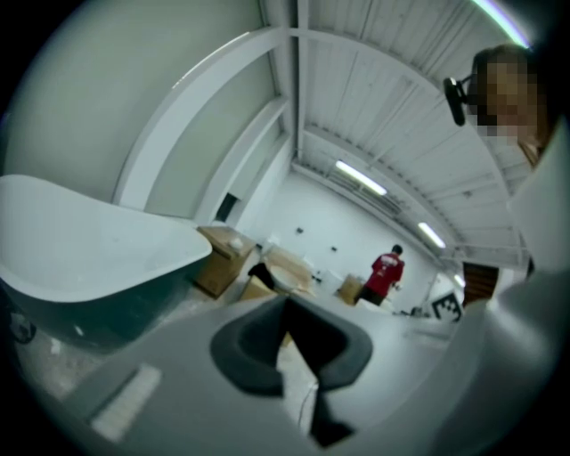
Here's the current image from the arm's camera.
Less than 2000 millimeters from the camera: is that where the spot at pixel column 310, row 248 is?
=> No.
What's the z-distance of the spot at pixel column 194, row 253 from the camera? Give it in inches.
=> About 38 inches.
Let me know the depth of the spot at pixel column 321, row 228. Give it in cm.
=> About 379 centimeters.
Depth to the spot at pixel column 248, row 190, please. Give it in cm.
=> About 234 centimeters.
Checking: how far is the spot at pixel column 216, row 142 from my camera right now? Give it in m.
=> About 1.20 meters.
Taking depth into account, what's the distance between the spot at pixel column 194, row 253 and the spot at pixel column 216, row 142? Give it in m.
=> About 1.16 meters.
